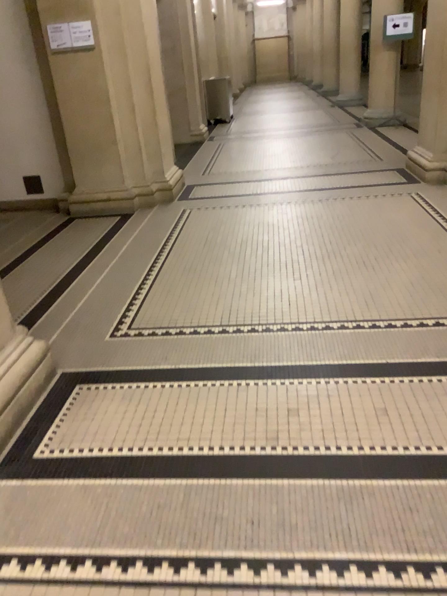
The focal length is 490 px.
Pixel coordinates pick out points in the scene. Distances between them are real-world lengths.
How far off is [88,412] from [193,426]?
50 cm

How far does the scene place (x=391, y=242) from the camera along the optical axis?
3734mm

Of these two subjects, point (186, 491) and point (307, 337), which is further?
point (307, 337)

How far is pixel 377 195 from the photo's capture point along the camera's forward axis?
4906 millimetres

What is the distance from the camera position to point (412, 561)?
1400 mm

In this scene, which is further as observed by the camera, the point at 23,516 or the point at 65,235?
the point at 65,235

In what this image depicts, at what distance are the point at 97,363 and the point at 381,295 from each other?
168 centimetres

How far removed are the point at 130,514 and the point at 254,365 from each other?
962 mm

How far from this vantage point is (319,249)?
12.3ft

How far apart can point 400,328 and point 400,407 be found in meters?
0.66

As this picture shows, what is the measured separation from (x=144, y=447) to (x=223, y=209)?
338 centimetres

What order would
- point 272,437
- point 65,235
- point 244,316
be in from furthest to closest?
point 65,235, point 244,316, point 272,437

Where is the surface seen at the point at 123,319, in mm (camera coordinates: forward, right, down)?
(2961, -599, 166)

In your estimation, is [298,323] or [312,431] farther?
[298,323]

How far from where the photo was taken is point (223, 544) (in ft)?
4.92

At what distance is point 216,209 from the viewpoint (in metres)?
4.99

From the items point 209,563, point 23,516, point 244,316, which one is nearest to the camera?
point 209,563

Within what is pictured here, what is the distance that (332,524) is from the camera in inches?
60.6

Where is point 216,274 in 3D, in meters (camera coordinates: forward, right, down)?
(3.46, -0.04, -0.12)

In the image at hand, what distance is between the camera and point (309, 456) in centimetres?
180

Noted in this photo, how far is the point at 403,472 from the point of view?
171cm

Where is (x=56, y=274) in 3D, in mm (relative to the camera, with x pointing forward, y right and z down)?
(3758, -1278, -129)

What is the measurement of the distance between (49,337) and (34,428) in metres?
0.84
